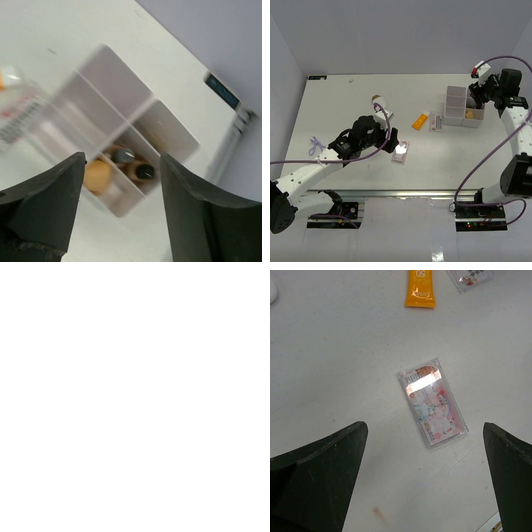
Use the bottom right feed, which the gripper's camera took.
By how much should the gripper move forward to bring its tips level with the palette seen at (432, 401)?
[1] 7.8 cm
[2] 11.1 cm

2

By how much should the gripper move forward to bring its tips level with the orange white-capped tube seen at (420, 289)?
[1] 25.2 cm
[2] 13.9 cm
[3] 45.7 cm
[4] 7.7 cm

1

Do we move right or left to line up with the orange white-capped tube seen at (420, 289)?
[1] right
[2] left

2

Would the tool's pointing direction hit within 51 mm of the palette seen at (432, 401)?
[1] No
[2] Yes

1

